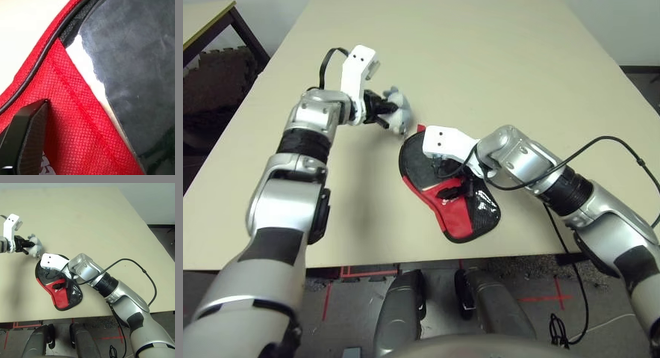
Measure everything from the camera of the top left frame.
Question: Distance of the red fabric at 74,151 from camera < 7.6 centimetres? (yes/no)
Answer: no

Question: Now find how far the spot at pixel 79,54 is from the red fabric at 74,151. No need to be exact.
Answer: 5 centimetres

Question: Quick one: depth of the spot at pixel 1,112? No need to be exact.
Answer: 14 centimetres

Question: Depth estimate for the spot at pixel 54,82, please. No need to be exact.
Answer: 14 centimetres

Question: distance from camera to the spot at pixel 10,102? No need to be exact.
Answer: 14 centimetres

Question: What depth would a depth sensor at the camera report for the spot at pixel 64,114? No need to be exact.
Answer: 14 centimetres

Question: In this photo, does the spot at pixel 123,45 lie less than 27 centimetres from the point the shot was taken from? (yes/no)
Answer: yes

